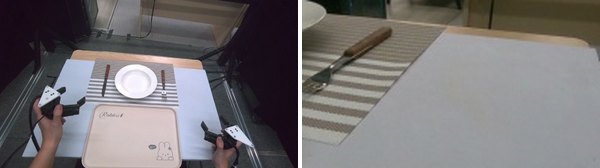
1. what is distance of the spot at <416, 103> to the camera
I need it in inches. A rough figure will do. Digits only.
11
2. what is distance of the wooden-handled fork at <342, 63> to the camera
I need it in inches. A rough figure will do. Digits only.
14
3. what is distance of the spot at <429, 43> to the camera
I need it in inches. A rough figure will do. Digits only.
17
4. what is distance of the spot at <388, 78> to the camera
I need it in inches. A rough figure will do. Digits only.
13
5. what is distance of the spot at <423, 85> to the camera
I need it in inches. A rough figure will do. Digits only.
12
